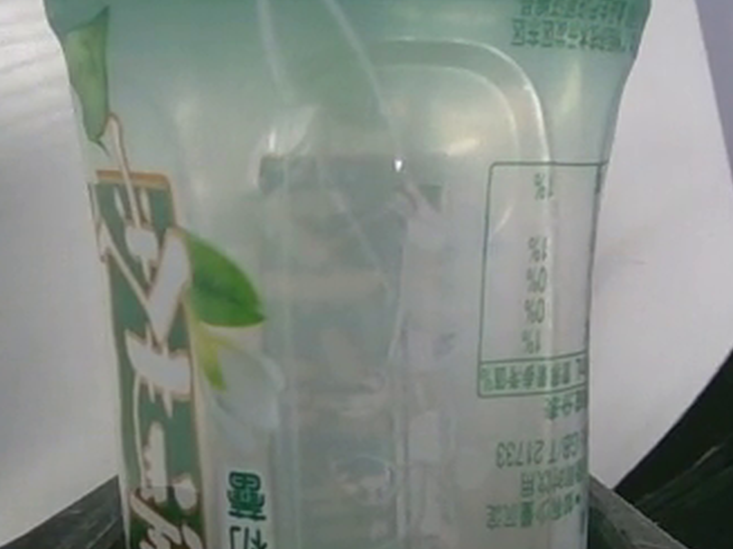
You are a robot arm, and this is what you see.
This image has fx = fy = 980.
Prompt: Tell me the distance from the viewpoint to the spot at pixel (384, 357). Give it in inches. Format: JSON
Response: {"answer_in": 3.4}

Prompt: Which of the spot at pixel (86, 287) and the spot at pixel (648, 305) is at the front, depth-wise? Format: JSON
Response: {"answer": "spot at pixel (86, 287)"}

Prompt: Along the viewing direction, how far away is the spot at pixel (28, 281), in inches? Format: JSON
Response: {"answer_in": 11.7}

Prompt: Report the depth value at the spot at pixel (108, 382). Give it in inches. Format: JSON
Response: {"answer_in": 12.2}

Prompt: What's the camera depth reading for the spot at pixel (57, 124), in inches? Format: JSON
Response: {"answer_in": 12.0}

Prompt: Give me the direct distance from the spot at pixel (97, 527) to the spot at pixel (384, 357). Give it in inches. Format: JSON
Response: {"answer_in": 1.7}

